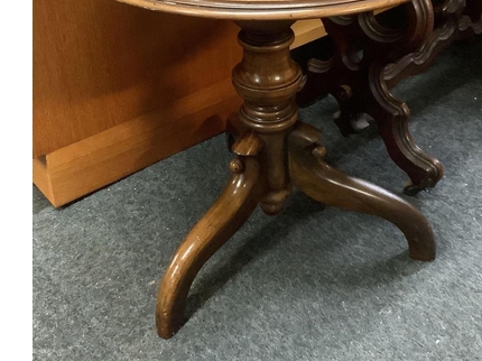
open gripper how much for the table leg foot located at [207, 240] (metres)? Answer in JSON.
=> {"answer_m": 0.05}
